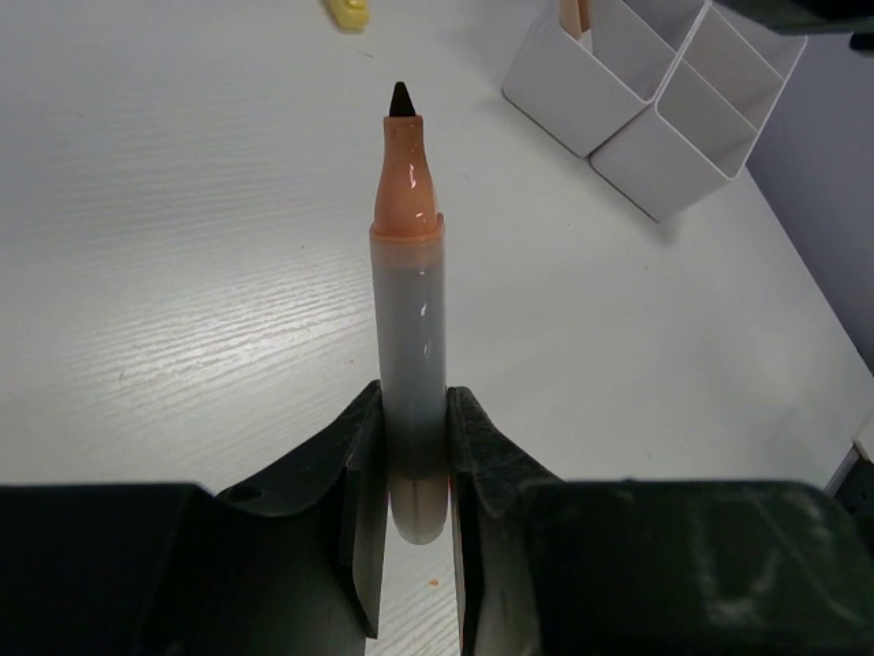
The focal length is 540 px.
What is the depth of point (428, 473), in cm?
11.2
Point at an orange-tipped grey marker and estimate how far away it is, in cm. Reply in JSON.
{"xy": [407, 224], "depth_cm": 9.7}
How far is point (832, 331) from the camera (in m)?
0.573
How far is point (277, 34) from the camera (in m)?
0.325
